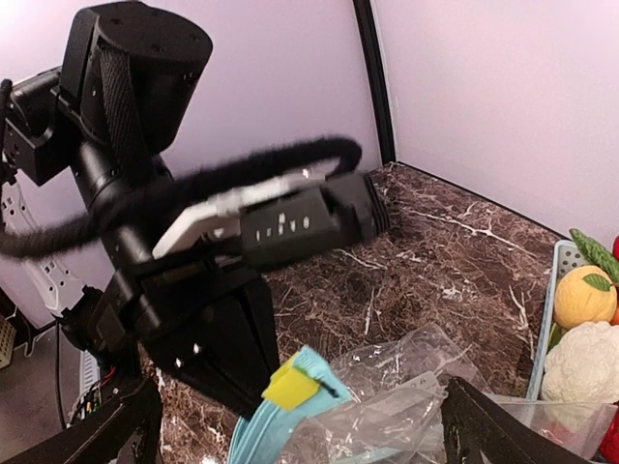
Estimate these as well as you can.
1. How far into the scene is the green vegetable at (x=581, y=239), counting from the camera (centimeters)? Round it.
32 cm
2. How far to the left or right of where the gripper is pointing is the green vegetable at (x=581, y=239) (centimeters)? Round it.
right: 36 cm
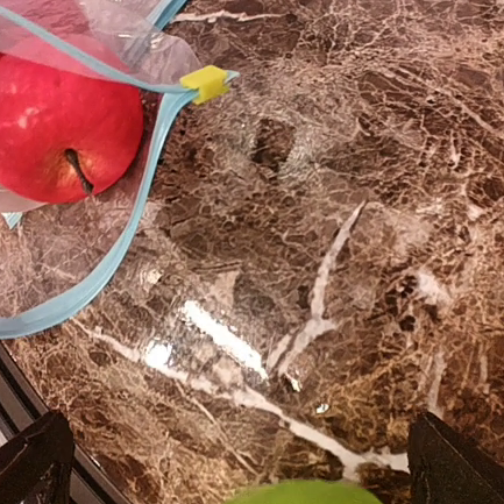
3. How far into the scene is the red apple at (x=57, y=132), counting from the camera (centimeters)? Round it.
13 cm
4. How far to the left or right of where the gripper is pointing is the red apple at (x=57, y=132) (centimeters)? Round it.
left: 7 cm
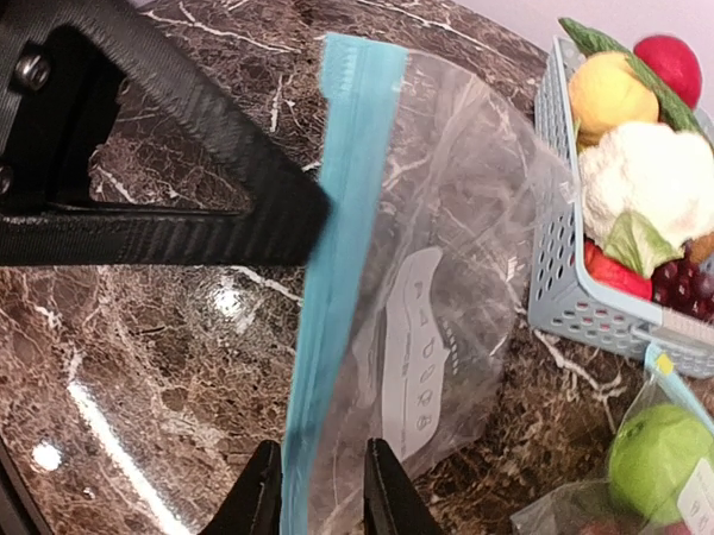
5. How far into the scene is the light-blue basket at (x=575, y=308), counting from the camera (centimeters)? Round it.
21 cm
6. How far to the left or right of where the gripper is pointing is the red fruit at (x=607, y=272) (centimeters)? Round it.
right: 17 cm
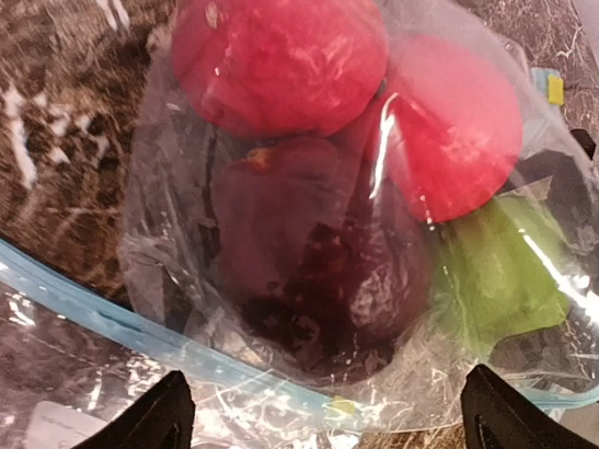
7. How far into the scene is the red apple at (x=442, y=128), counting from the camera (centimeters)? Round it.
12 cm
8. How far to the left or right of where the gripper is pointing is the red apple at (x=442, y=128) (centimeters)? Round it.
right: 4 cm
